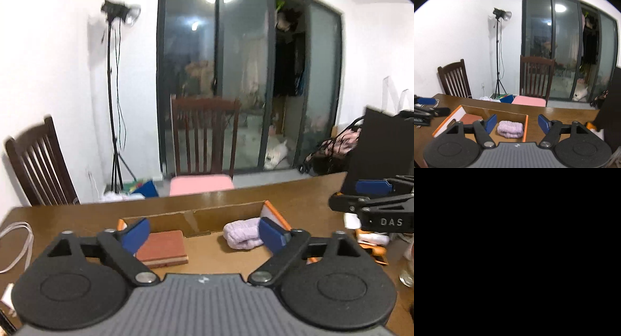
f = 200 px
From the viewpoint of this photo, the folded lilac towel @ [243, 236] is 1.2 feet away.
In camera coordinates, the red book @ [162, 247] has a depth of 1.1 feet.
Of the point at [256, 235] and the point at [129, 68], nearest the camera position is the point at [256, 235].
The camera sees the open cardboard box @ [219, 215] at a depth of 1.4 feet.
